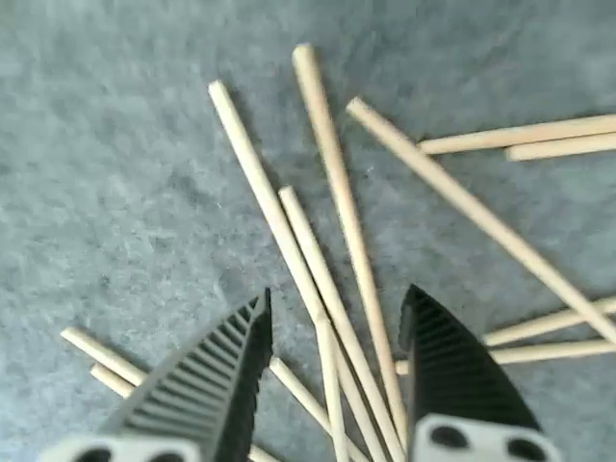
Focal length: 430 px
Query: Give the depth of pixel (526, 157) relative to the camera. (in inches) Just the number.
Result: 5.9
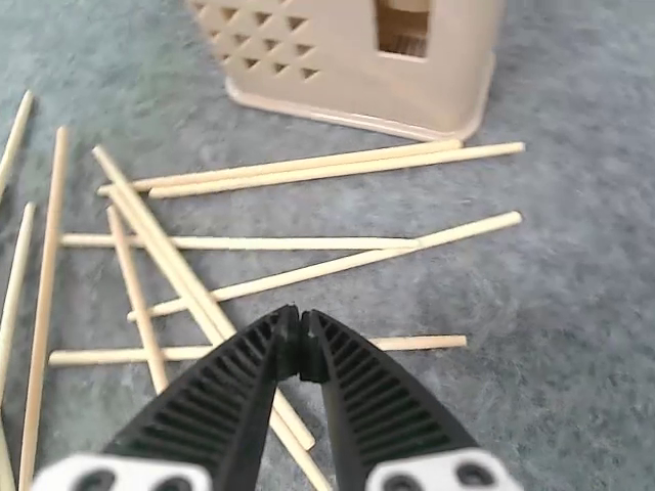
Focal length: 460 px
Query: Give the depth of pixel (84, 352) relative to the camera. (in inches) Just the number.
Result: 8.7
